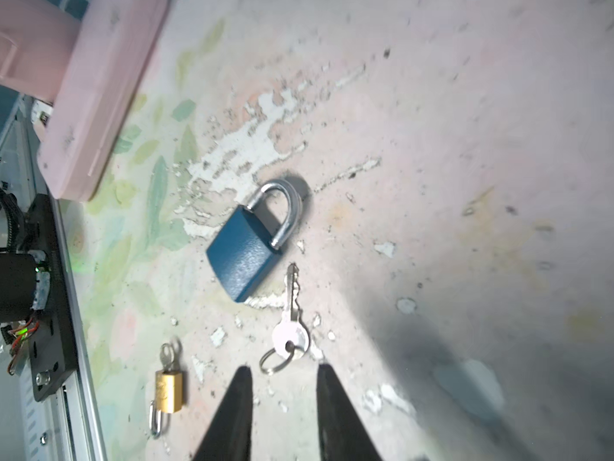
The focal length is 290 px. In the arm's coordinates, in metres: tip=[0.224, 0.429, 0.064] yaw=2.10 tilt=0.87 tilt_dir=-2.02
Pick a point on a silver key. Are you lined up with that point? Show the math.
Silver key: pixel (291, 315)
Spot straight below the gripper: (336, 351)
Gap right in the image ≈ -0.023 m
Gap up in the image ≈ 0.014 m
Image right, in the arm's axes = (cos(yaw), sin(yaw)) = (cos(2.10), sin(2.10)) = (-0.505, 0.863)
Image up, in the arm's axes = (-sin(yaw), cos(yaw)) = (-0.863, -0.505)
Move = gap right · image right + gap up · image up = -0.023 · (-0.505, 0.863) + 0.014 · (-0.863, -0.505) = (0.000, -0.027) m
New position = tip + move = (0.224, 0.429) + (0.000, -0.027) = (0.224, 0.402) m
Distance to move = √(0.000² + (-0.027)²) = 0.027 m
Lined up (within 0.02 m)? 0.027 ≥ 0.02, so no
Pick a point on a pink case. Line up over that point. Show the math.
Pink case: pixel (100, 89)
Spot straight below the gripper: (336, 351)
Gap right in the image ≈ -0.189 m
Gap up in the image ≈ 0.180 m
Image right, in the arm's axes = (cos(yaw), sin(yaw)) = (cos(2.10), sin(2.10)) = (-0.505, 0.863)
Image up, in the arm's axes = (-sin(yaw), cos(yaw)) = (-0.863, -0.505)
Move = gap right · image right + gap up · image up = -0.189 · (-0.505, 0.863) + 0.180 · (-0.863, -0.505) = (-0.060, -0.254) m
New position = tip + move = (0.224, 0.429) + (-0.060, -0.254) = (0.164, 0.175) m
Distance to move = √((-0.060)² + (-0.254)²) = 0.261 m
Already lined up (within 0.02 m)? 0.261 ≥ 0.02, so no
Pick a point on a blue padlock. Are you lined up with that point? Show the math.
Blue padlock: pixel (243, 263)
Spot straight below the gripper: (336, 351)
Gap right in the image ≈ -0.044 m
Gap up in the image ≈ 0.038 m
Image right, in the arm's axes = (cos(yaw), sin(yaw)) = (cos(2.10), sin(2.10)) = (-0.505, 0.863)
Image up, in the arm's axes = (-sin(yaw), cos(yaw)) = (-0.863, -0.505)
Move = gap right · image right + gap up · image up = -0.044 · (-0.505, 0.863) + 0.038 · (-0.863, -0.505) = (-0.011, -0.057) m
New position = tip + move = (0.224, 0.429) + (-0.011, -0.057) = (0.213, 0.372) m
Distance to move = √((-0.011)² + (-0.057)²) = 0.058 m
Lined up (within 0.02 m)? 0.058 ≥ 0.02, so no
